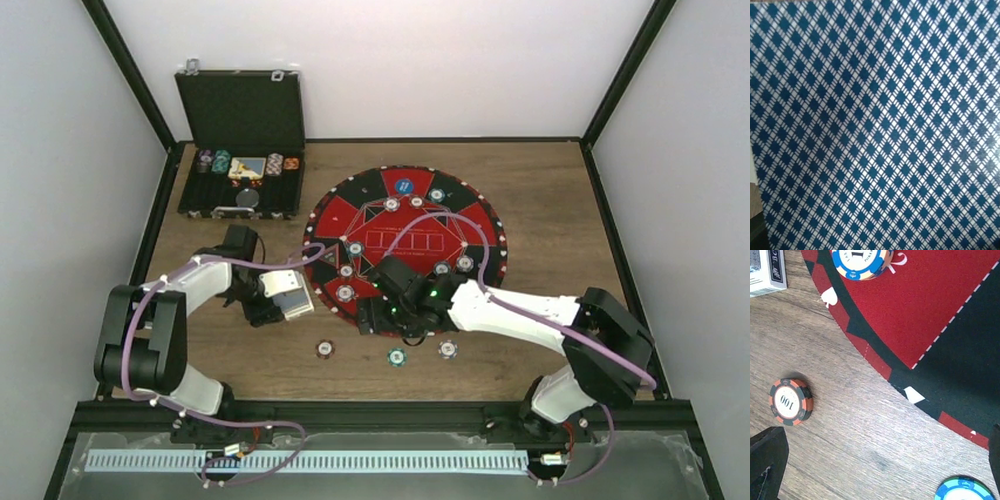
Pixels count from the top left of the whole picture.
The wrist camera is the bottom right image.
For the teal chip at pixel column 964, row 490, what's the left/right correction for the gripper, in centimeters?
From here, 5.0 cm right.
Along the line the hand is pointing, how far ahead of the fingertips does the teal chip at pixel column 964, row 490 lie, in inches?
The teal chip at pixel column 964, row 490 is 1.1 in ahead.
